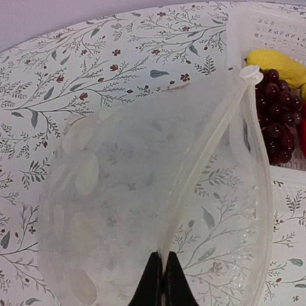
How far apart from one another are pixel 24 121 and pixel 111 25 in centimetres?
26.5

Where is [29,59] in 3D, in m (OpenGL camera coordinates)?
(-0.278, 0.208, -0.403)

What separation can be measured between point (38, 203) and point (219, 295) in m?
0.285

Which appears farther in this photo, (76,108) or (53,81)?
(53,81)

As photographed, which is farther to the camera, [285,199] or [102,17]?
[102,17]

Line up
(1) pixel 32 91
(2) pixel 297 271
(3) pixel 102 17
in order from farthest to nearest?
(3) pixel 102 17 → (1) pixel 32 91 → (2) pixel 297 271

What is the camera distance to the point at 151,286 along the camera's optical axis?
0.066 m

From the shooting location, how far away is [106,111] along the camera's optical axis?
0.331m

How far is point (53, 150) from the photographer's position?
0.316 metres

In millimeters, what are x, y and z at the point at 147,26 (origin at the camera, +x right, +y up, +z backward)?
(-13, 259, -394)

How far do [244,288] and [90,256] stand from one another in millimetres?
212

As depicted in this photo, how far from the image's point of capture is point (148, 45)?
1.224 ft

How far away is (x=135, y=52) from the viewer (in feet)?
1.210

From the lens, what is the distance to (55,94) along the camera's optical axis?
0.354 m

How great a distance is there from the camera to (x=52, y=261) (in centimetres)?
26.3

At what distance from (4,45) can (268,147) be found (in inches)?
24.28

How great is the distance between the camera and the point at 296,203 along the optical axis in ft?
0.830
